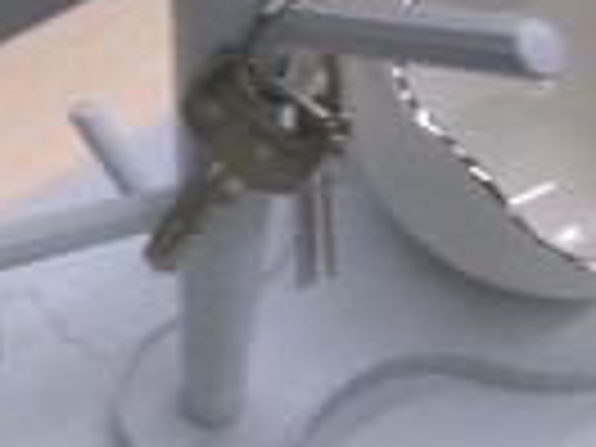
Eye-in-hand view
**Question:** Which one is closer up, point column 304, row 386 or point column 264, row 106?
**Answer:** Point column 304, row 386 and point column 264, row 106 differ in depth, and the closer of them is point column 264, row 106.

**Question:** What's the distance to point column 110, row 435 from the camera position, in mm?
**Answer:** In camera coordinates, point column 110, row 435 has a depth of 308 mm.

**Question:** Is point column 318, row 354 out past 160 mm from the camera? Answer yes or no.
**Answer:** Yes

